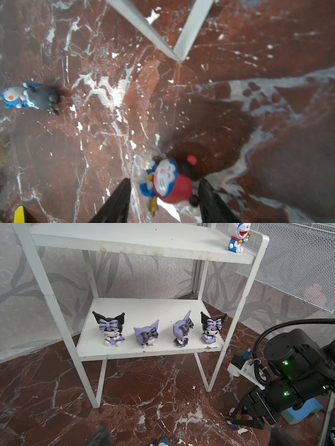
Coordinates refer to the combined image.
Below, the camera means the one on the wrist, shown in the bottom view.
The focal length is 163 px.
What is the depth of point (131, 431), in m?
0.36
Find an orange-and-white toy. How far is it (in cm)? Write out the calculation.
Pixel: (237, 231)
Edges: (229, 229), (249, 232)
Apparent size = sqrt((249 - 229)^2 + (232 - 229)^2) = 20 px
True size ≈ 2.8 cm
Depth = focal length * true size / apparent size = 163 * 2.8 / 20 = 22.8 cm
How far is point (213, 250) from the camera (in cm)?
22.5
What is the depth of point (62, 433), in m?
0.34
